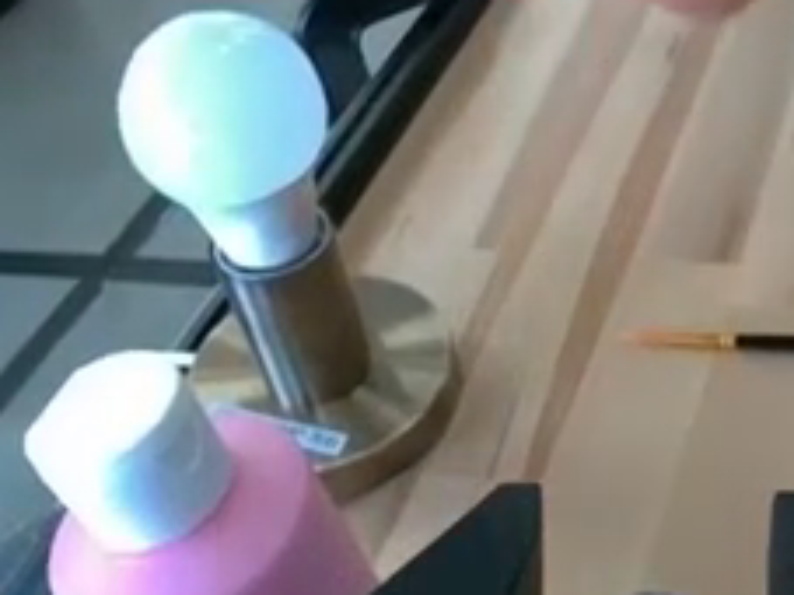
In the real world, how wide is the white cap at pixel (127, 456)? Give it in centimetres.
Answer: 2.7 centimeters
I want to know how far the pink bottle at pixel (208, 561) is from the white cap at pixel (127, 456).
[A] 0.8 centimeters
[B] 2.5 centimeters
[C] 1.4 centimeters
Answer: [B]
